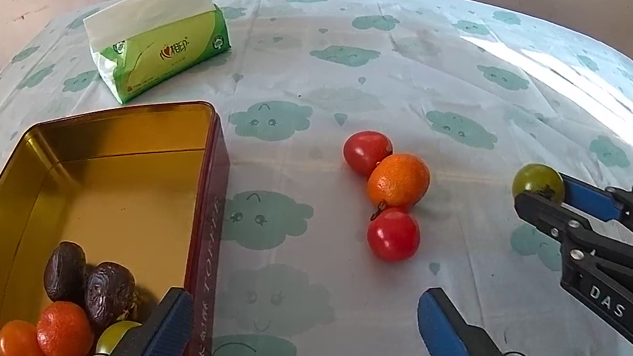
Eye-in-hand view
Question: If the image were flipped so that up becomes down, which side of the red tomato near 365,150 would the green tissue pack be on, right or left?
A: left
B: right
Answer: A

Question: Is this statement true or false: the orange tomato near 398,180 is larger than the green tissue pack in real life?
A: true
B: false
Answer: B

Question: If you trim the photo inward from its left edge, which gets cut off first, the green tissue pack or the orange tomato near 398,180?
A: the green tissue pack
B: the orange tomato
Answer: A

Question: If a tracker's offset is estimated x minus true x (rightward positive), and it put the estimate on the red tomato near 365,150 when the truth was the green tomato near 534,178, is the offset negative or positive?
A: positive
B: negative
Answer: B

Question: Right or left: which direction should I push the green tomato near 534,178 to widen its gap from the photo's centre line?
A: left
B: right
Answer: B

Question: From a fixed spot the same distance from both, which of the orange tomato near 398,180 or the green tissue pack would need more zoom to fill the frame?
A: the orange tomato
B: the green tissue pack
Answer: A

